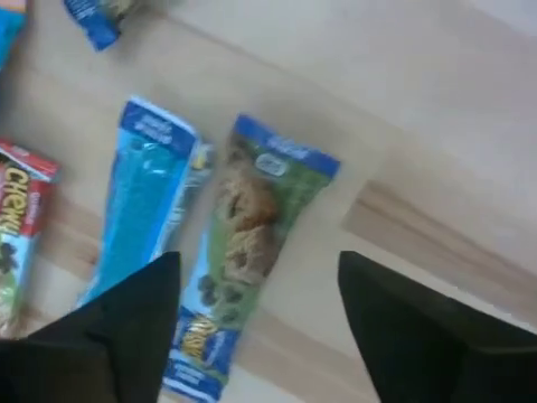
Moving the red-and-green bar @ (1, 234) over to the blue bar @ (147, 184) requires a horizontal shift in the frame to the right.
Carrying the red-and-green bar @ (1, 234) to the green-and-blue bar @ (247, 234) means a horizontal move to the right in the frame.
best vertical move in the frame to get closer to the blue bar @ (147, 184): up
